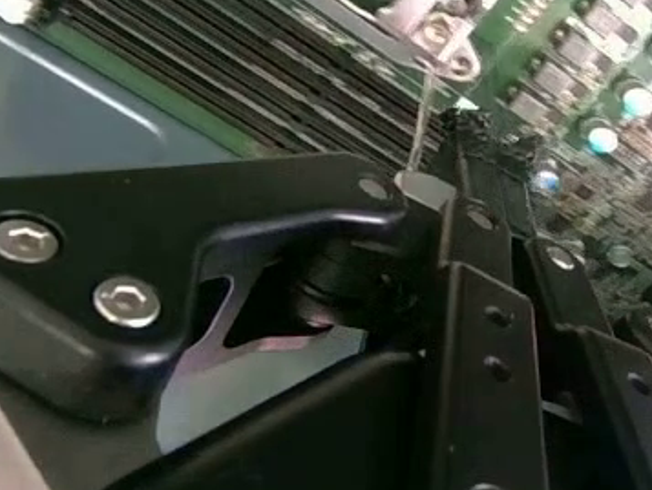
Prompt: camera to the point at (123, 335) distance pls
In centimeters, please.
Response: 7.2 centimeters.

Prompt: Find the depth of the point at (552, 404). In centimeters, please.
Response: 9.1 centimeters.

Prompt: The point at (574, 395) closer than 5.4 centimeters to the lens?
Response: No.

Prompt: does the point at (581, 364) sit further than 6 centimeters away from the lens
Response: Yes.

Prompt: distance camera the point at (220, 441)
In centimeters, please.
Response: 7.0 centimeters.

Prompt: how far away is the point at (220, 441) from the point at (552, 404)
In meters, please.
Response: 0.044 meters.

